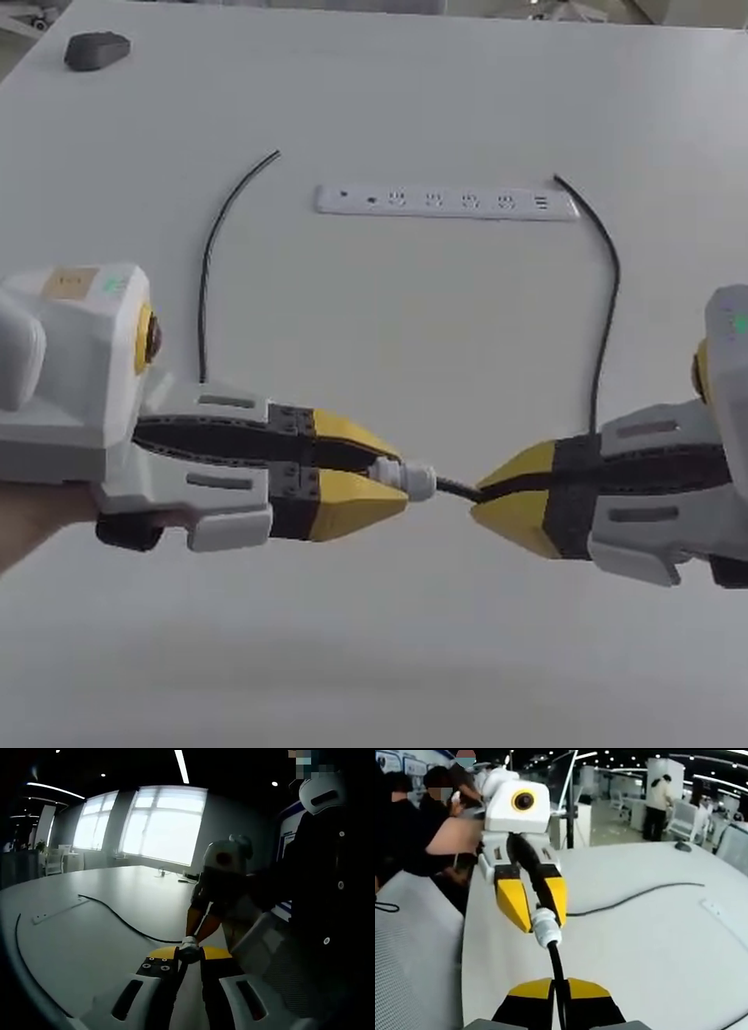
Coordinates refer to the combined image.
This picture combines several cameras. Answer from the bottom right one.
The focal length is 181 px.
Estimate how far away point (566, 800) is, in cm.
71.0
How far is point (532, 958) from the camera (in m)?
0.28
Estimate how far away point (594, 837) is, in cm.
318.2
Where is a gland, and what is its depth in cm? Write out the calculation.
Pixel: (543, 923)
Edge pixels: (533, 931), (557, 922)
Apparent size = √((557 − 533)² + (931 − 922)²) = 26 px
True size ≈ 2.1 cm
Distance = focal length × true size / apparent size = 181 × 2.1 / 26 = 14.6 cm
